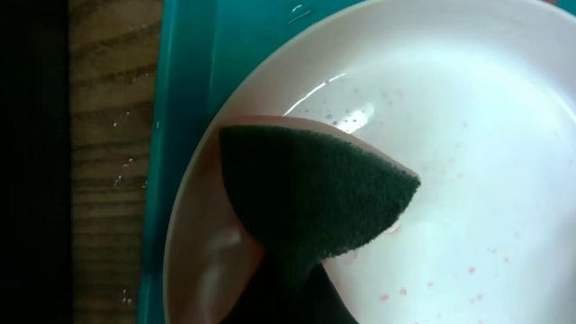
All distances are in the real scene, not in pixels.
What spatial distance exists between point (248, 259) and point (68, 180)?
0.08 m

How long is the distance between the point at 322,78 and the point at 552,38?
0.08m

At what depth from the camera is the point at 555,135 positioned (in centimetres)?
11.3

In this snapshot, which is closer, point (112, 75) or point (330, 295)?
point (330, 295)

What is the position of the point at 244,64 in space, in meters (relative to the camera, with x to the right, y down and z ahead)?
(-0.017, -0.037, 0.110)

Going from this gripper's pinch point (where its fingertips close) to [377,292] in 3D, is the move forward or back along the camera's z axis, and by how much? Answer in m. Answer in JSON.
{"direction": "forward", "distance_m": 0.022}

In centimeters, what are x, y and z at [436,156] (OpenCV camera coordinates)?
(5.6, -0.3, 11.2)

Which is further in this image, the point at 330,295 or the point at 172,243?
the point at 172,243

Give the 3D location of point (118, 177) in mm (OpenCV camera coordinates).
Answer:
(-67, 6, 113)

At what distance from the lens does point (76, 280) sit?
11.6cm

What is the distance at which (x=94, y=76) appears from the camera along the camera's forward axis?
4.29 inches

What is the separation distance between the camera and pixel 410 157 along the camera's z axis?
111 millimetres

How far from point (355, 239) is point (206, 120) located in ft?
0.22

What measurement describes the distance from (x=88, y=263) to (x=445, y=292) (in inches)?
5.72

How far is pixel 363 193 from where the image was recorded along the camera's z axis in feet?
0.26

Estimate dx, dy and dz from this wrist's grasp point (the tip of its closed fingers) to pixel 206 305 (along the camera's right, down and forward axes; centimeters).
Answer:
(-3.0, 1.9, 1.2)

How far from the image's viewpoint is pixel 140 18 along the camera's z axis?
0.11m

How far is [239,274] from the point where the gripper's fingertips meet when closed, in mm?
20

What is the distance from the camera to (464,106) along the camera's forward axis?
0.11 meters

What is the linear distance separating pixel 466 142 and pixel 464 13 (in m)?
0.05

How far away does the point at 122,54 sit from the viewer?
10.9 cm

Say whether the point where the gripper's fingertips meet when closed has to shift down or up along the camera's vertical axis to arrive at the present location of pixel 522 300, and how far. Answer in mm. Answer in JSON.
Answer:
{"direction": "down", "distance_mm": 24}

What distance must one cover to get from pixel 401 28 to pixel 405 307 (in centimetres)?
10.7

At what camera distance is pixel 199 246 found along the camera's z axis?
0.341 feet
